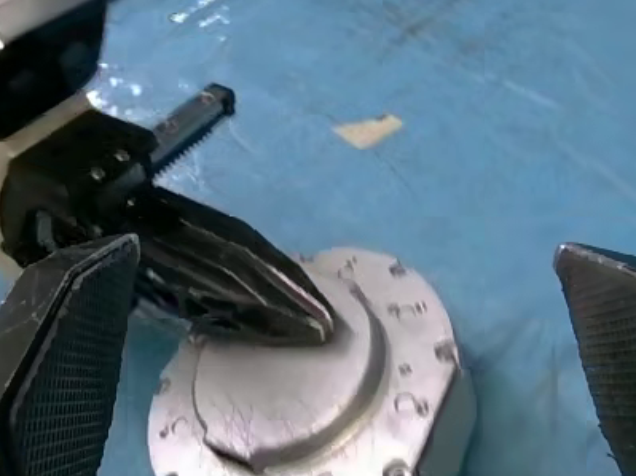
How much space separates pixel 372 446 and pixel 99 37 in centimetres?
12.5

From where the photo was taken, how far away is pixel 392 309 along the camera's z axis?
18.2 centimetres

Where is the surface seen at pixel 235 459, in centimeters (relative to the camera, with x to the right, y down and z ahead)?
(-2.1, 5.6, 16.2)

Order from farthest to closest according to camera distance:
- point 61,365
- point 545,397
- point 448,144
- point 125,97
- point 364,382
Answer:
point 125,97
point 448,144
point 545,397
point 364,382
point 61,365

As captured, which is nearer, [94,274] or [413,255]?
[94,274]

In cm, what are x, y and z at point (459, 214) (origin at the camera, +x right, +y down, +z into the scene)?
(5.7, -1.0, 25.8)

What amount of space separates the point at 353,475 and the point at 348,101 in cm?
22.9

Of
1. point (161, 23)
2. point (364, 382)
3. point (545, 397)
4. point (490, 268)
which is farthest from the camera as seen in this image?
point (161, 23)

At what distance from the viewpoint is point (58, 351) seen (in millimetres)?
70

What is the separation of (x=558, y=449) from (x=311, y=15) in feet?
1.094

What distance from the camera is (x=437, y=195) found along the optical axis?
270 millimetres

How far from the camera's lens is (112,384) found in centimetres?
8.9

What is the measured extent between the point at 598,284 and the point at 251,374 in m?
0.100

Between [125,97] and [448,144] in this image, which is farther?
[125,97]

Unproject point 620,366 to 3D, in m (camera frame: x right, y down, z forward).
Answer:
(0.041, 0.017, 0.089)

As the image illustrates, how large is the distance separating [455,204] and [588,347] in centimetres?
16.9

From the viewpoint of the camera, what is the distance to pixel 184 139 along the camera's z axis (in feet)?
0.649

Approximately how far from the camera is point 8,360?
65mm

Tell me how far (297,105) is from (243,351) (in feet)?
0.684

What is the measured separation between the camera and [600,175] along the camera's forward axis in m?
0.248

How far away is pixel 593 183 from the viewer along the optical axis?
24.6 centimetres

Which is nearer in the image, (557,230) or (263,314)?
(263,314)

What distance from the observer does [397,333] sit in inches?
6.94
